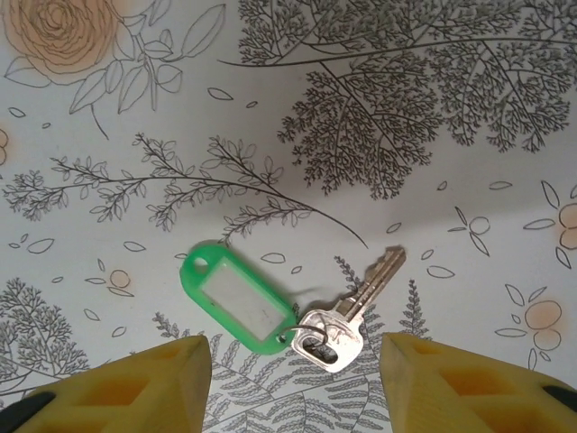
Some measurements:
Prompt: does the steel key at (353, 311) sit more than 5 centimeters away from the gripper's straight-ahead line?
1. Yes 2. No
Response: 2.

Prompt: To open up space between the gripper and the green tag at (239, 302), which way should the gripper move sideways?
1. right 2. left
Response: 1.

